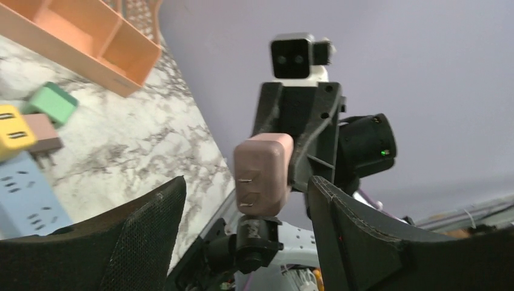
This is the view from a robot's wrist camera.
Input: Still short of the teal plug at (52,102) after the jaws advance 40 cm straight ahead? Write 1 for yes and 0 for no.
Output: 0
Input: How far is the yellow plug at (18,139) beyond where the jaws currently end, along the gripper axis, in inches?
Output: Approximately 2.7 in
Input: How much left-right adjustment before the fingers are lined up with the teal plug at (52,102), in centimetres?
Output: 24.1 cm left
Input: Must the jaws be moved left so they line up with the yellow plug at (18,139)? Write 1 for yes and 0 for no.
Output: 1
